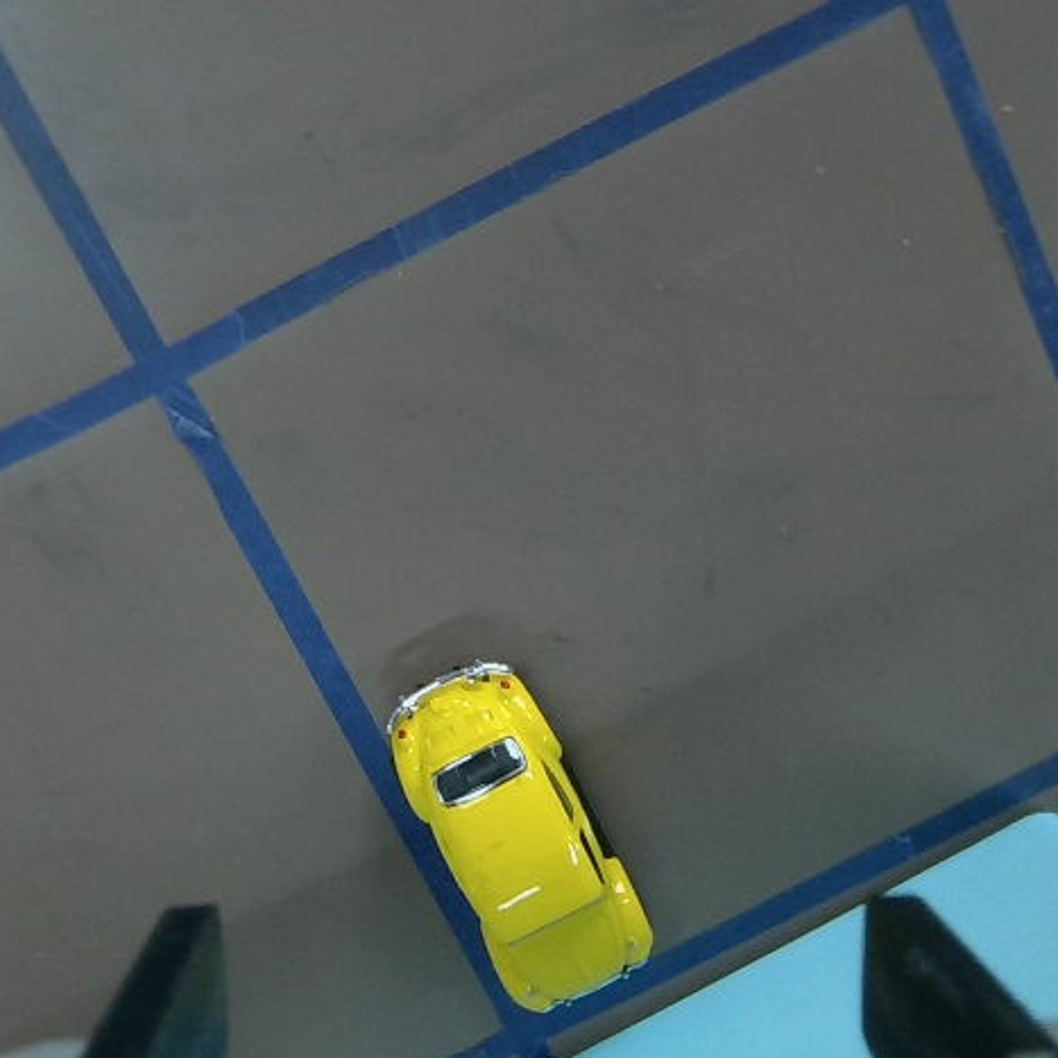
Is the yellow beetle car at (485, 780) more than 73 millimeters in width? Return a boolean.
Answer: False
Longest side of the yellow beetle car at (485, 780) — how long, in mm?
Answer: 103
What's the z-distance of the yellow beetle car at (485, 780) from the camera, in mm?
Answer: 290
